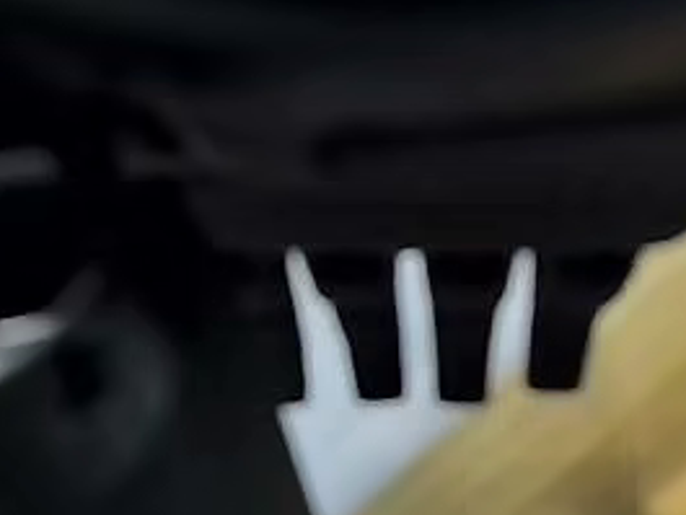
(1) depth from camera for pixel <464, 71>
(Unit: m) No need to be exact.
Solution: 0.05 m or so.
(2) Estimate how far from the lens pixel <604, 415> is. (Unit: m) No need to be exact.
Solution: It's roughly 0.28 m from the lens.
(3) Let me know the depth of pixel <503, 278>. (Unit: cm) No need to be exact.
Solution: 9 cm from the camera.
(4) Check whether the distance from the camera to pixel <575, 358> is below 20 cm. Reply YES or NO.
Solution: YES
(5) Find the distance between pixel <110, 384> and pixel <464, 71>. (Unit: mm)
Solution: ~35 mm
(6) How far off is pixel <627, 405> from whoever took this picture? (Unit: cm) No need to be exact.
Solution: 27 cm.
